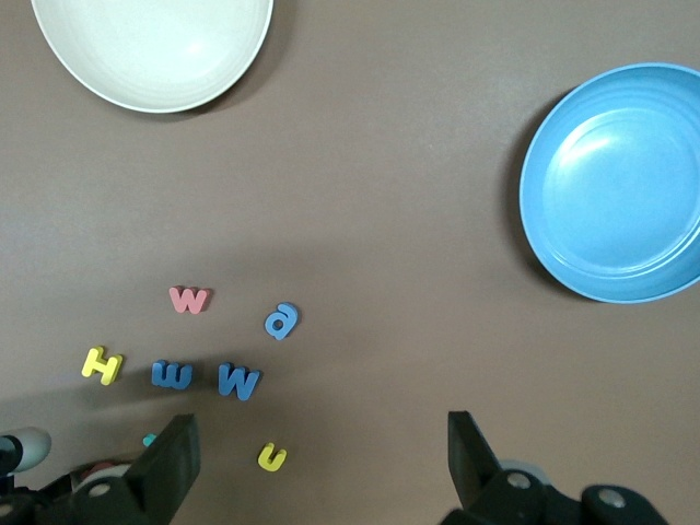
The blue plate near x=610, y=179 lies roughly 0.34 metres from the fingertips.
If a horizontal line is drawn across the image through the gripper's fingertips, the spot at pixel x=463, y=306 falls above it.
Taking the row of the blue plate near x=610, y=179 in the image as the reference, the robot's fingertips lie below it.
